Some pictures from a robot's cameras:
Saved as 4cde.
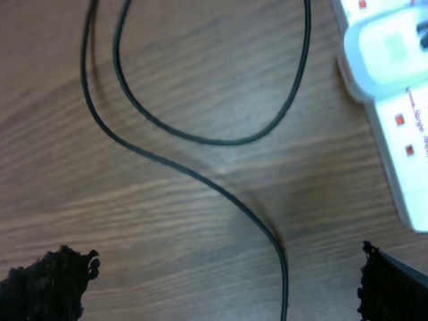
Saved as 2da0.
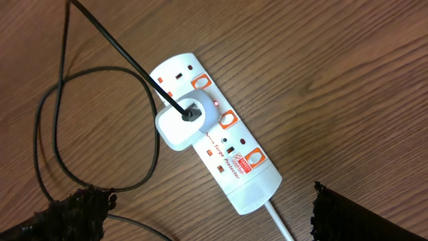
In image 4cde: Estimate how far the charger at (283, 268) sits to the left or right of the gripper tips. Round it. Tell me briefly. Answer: 5 centimeters to the right, more or less.
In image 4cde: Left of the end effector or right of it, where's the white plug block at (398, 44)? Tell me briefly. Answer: Right, that's it.
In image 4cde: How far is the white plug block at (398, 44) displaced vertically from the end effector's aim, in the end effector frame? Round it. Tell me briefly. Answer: Should be 6 centimeters up.
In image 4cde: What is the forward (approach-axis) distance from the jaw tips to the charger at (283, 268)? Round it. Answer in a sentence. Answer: It's 11 centimeters.
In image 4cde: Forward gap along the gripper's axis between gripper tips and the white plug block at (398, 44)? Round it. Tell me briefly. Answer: Roughly 11 centimeters ahead of the tips.
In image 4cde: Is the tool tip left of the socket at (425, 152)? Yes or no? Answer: Yes.
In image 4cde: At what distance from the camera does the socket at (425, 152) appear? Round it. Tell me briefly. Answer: Roughly 20 centimeters.
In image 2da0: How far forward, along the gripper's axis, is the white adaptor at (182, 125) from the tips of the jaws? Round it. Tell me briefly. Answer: 13 centimeters more.
